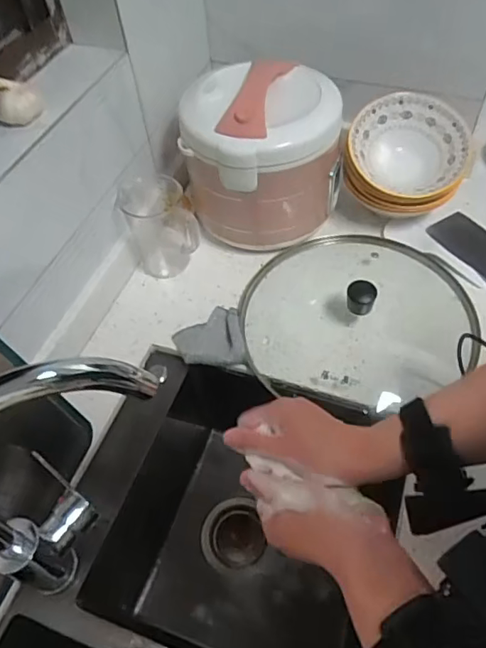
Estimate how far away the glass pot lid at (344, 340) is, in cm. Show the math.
Endpoints: (240, 324), (480, 324)
Real size ≈ 33.5 cm
Size in the image = 480 − 240 = 240 px
Focal length ≈ 520 px
Distance from the camera = focal length × real size / size in the image = 520 × 33.5 / 240 = 72.6 cm
